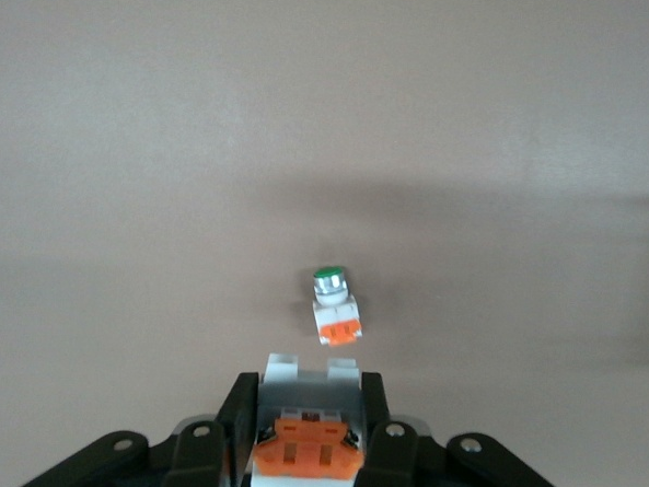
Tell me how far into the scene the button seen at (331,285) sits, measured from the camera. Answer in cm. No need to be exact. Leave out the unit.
36
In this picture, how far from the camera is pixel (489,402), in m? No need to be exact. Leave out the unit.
0.42
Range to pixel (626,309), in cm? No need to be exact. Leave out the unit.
41
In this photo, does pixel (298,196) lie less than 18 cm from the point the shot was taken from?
No.
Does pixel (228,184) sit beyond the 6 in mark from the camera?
Yes.
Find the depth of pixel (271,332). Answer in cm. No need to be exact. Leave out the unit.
39
